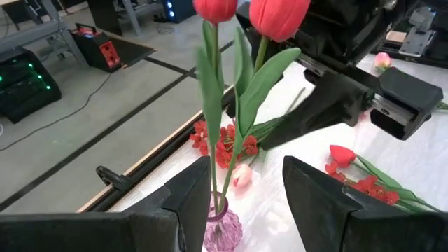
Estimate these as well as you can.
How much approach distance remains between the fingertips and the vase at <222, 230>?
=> around 11.9 cm
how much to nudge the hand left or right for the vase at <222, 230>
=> 1.5 cm left
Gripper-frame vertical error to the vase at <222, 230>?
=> 15.5 cm down
